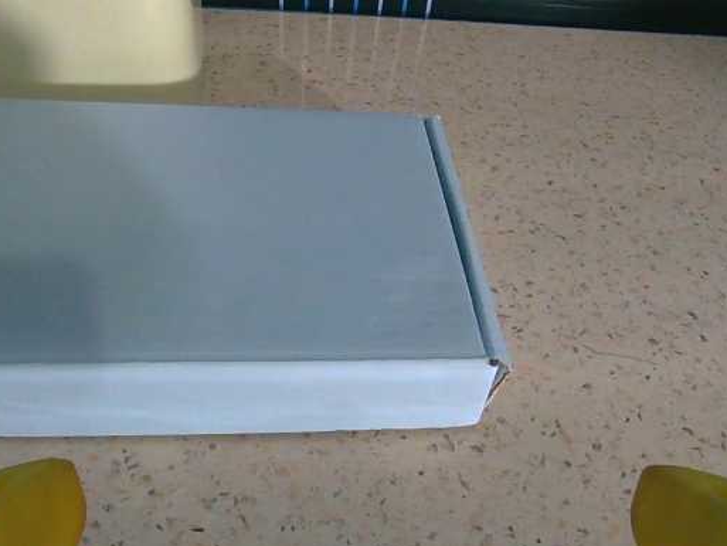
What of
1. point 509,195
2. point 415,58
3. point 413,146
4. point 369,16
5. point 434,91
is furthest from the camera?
point 369,16

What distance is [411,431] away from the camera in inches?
7.16

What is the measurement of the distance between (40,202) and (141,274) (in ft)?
0.170

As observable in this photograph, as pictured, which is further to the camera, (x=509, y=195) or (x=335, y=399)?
(x=509, y=195)

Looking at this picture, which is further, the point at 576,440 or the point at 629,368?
the point at 629,368

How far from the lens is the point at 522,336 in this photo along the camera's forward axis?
0.214 meters

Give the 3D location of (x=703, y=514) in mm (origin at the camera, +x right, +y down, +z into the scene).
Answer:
(47, 33, 75)

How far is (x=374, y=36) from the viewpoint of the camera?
0.376 meters

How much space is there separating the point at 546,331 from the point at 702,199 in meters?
0.138

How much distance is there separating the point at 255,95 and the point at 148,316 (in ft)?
0.614

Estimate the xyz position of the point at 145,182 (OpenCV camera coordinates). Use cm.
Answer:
(-8.0, -3.3, 20.0)

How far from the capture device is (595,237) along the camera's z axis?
0.845ft

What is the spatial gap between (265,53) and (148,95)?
0.313 ft

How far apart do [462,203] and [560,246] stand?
67 millimetres

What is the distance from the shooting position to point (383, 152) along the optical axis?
22.6cm

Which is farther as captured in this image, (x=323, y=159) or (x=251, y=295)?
(x=323, y=159)

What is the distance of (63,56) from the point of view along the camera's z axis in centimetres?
24.9

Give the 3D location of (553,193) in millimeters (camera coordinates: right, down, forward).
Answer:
(94, -39, 277)

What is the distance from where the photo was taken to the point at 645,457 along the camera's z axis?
184 mm

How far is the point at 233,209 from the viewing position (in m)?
0.195

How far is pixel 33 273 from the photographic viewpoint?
16.8 centimetres

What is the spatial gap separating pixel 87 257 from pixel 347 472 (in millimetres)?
108

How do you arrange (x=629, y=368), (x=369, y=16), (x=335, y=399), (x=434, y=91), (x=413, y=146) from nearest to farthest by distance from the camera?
(x=335, y=399) → (x=629, y=368) → (x=413, y=146) → (x=434, y=91) → (x=369, y=16)
